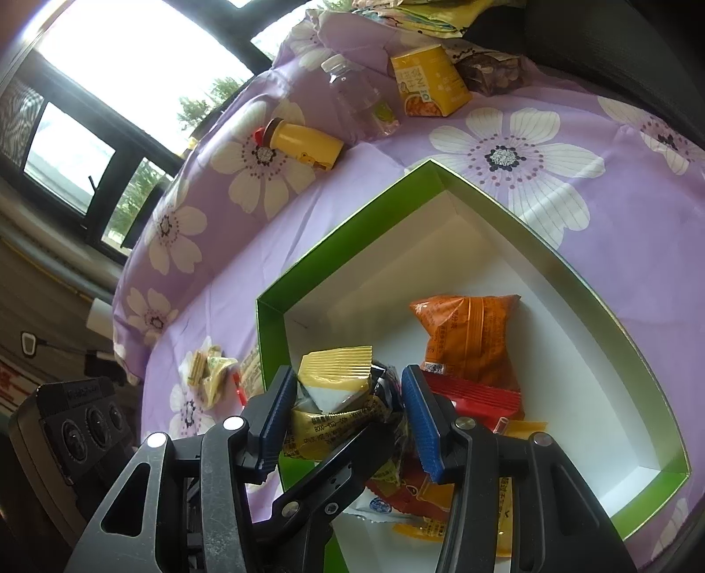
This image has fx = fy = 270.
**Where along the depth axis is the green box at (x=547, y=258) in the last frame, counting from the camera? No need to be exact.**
0.12 metres

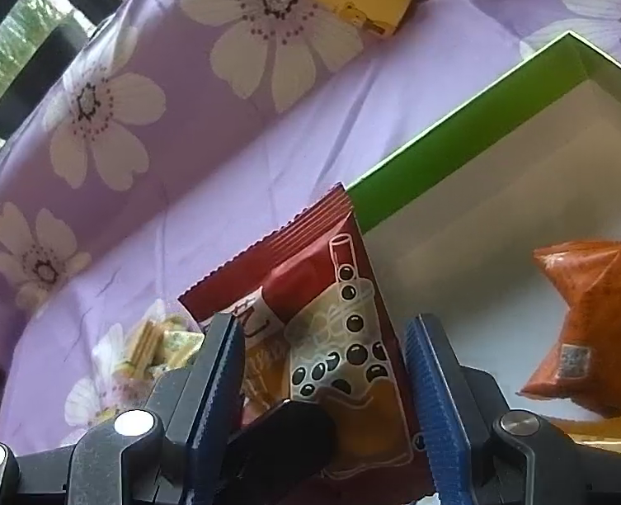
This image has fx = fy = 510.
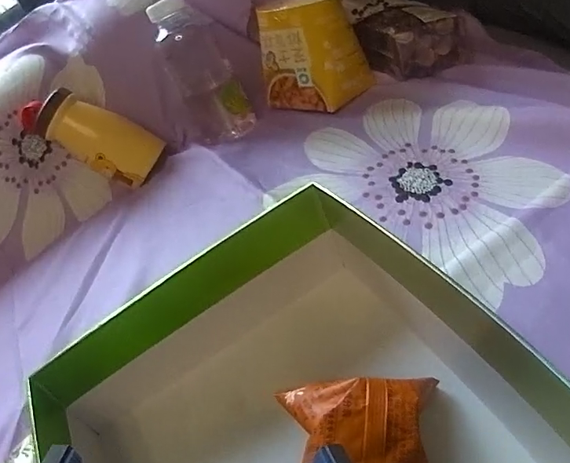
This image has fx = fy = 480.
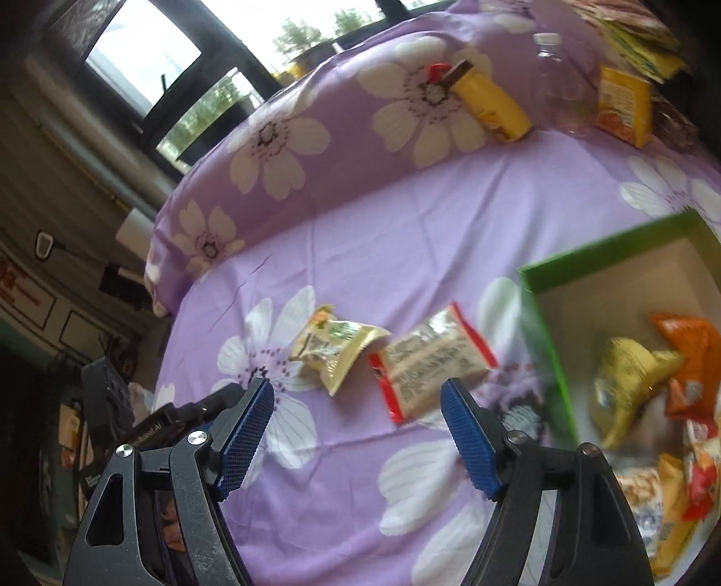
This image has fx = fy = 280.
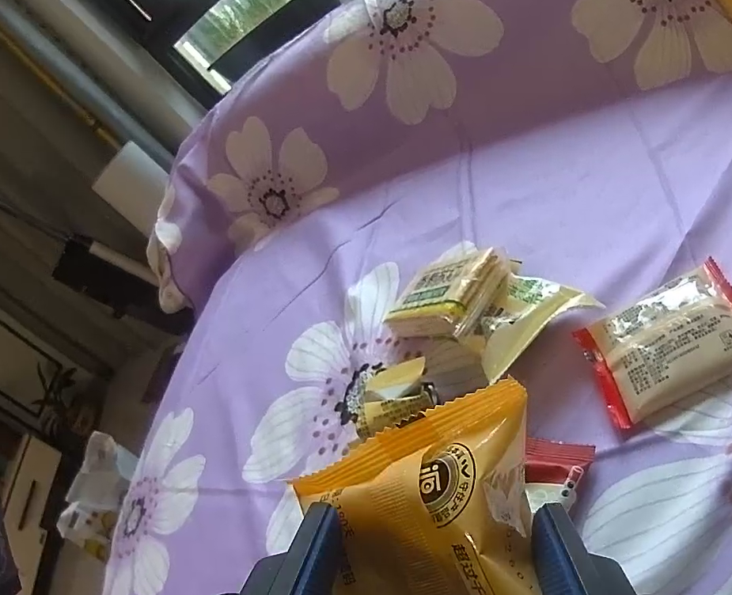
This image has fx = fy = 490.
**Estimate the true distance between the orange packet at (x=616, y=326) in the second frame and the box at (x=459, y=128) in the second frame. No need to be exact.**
0.14 metres

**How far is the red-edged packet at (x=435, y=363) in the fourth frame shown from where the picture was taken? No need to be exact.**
0.21 metres

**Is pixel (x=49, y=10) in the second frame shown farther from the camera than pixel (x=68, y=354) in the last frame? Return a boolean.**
false

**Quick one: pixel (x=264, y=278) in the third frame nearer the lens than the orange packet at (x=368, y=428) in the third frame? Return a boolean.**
false

